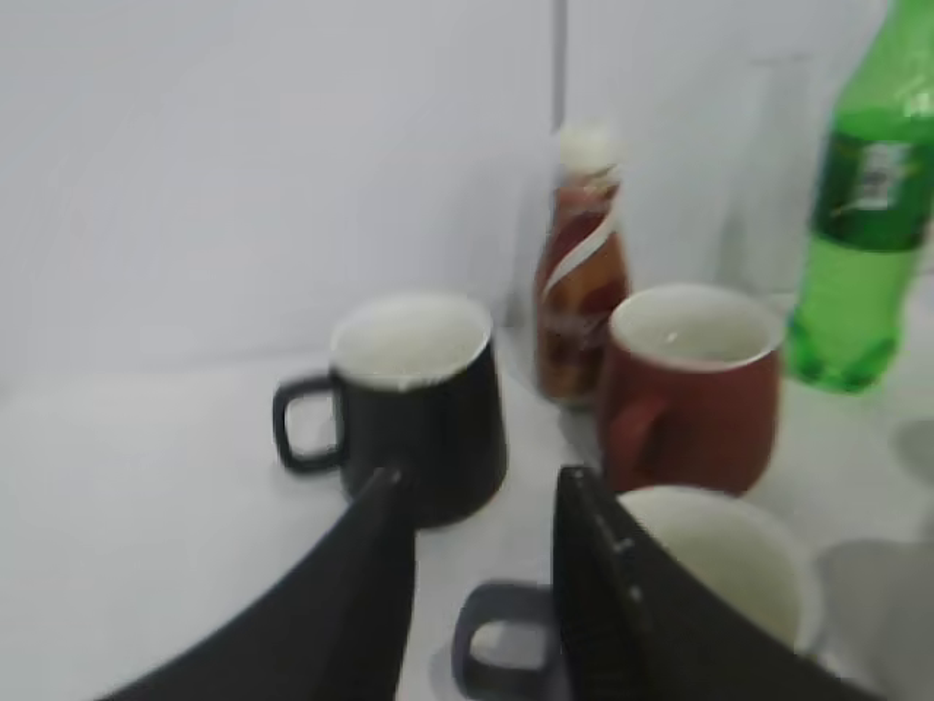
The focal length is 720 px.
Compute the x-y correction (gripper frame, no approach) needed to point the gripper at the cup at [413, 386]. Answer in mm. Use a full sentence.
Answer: To center the cup at [413, 386] on the tool axis, the gripper moves 27 mm left and 66 mm down.
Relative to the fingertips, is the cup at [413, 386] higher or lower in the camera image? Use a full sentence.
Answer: In the camera image, the cup at [413, 386] appears higher than the fingertips.
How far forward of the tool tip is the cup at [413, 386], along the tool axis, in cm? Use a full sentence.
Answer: The approach-axis offset between the TCP and the cup at [413, 386] is 18.6 cm.
